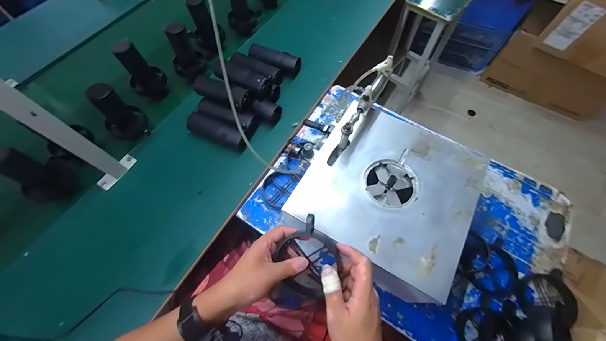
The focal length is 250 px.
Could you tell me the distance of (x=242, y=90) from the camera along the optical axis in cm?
65.0

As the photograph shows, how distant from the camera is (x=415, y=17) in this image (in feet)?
4.604

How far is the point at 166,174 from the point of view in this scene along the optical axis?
2.120 feet

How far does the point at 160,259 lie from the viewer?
562mm

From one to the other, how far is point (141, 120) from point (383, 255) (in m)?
0.703

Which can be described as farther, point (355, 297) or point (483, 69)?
point (483, 69)

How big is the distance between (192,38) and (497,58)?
6.195 ft

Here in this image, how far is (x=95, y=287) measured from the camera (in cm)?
54.3

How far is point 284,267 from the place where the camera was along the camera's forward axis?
37.5 centimetres

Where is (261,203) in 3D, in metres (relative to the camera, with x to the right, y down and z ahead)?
(-0.103, 0.083, 0.637)

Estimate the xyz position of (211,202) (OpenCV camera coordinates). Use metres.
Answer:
(-0.225, 0.079, 0.626)

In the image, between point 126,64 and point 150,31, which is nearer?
point 126,64

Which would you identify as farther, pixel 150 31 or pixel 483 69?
pixel 483 69

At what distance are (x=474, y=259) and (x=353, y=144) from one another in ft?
1.234

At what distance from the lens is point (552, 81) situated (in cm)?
154.3

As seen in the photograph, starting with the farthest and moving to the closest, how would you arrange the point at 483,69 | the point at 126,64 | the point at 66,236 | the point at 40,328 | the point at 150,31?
the point at 483,69
the point at 150,31
the point at 126,64
the point at 66,236
the point at 40,328

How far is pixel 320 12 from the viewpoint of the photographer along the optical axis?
3.223ft

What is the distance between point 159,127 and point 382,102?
146.9 cm

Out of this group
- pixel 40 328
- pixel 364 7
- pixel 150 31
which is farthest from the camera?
pixel 150 31

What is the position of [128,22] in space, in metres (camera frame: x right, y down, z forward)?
(-0.688, -0.585, 1.002)

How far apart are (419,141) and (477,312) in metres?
0.370

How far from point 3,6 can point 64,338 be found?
228.4 cm

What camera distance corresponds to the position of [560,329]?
1.621ft
